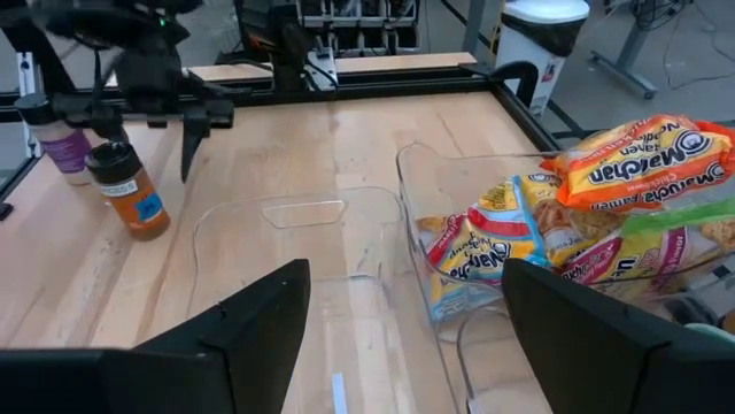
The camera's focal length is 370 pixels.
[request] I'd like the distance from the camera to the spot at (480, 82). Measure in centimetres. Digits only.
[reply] 68.5
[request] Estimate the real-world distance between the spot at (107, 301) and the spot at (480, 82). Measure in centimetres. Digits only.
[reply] 65.3
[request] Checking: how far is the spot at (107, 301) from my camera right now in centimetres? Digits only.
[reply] 36.3
